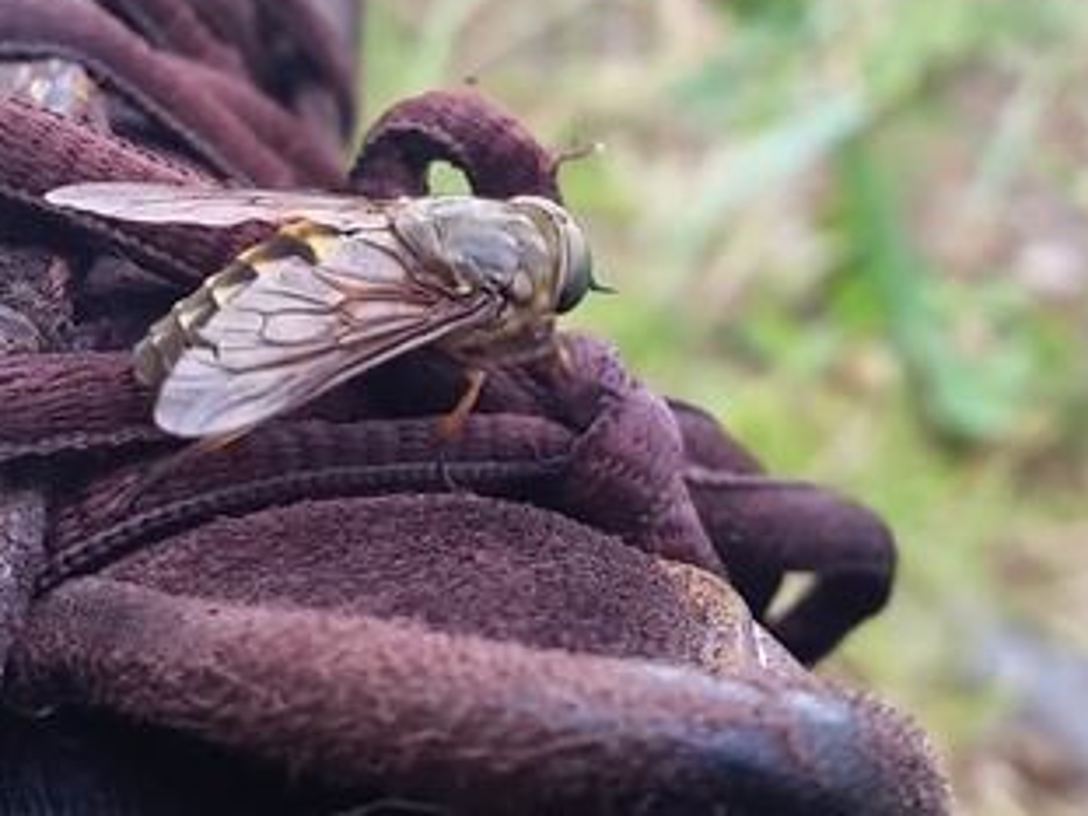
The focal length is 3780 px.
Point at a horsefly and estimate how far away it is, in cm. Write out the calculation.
Position in the image: (341, 295)
Endpoints: (138, 344), (592, 274)
Size in pixels = √((592 − 138)² + (344 − 274)²) = 459 px
True size ≈ 2.4 cm
Depth = focal length × true size / size in pixels = 3780 × 2.4 / 459 = 19.8 cm
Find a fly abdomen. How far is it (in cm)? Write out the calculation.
Position in the image: (218, 295)
Endpoints: (138, 365), (323, 225)
Size in pixels = √((323 − 138)² + (365 − 225)²) = 232 px
True size ≈ 1.1 cm
Depth = focal length × true size / size in pixels = 3780 × 1.1 / 232 = 17.9 cm
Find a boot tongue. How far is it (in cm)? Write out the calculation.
Position in the image: (442, 572)
Endpoints: (106, 572), (743, 614)
Size in pixels = √((743 − 106)² + (614 − 572)²) = 638 px
True size ≈ 3.1 cm
Depth = focal length × true size / size in pixels = 3780 × 3.1 / 638 = 18.4 cm
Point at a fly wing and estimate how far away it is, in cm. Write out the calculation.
Position in the image: (306, 334)
Endpoints: (152, 415), (484, 292)
Size in pixels = √((484 − 152)² + (415 − 292)²) = 354 px
True size ≈ 1.8 cm
Depth = focal length × true size / size in pixels = 3780 × 1.8 / 354 = 19.2 cm
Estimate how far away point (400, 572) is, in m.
0.18
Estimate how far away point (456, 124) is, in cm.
21.2
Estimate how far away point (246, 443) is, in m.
0.19
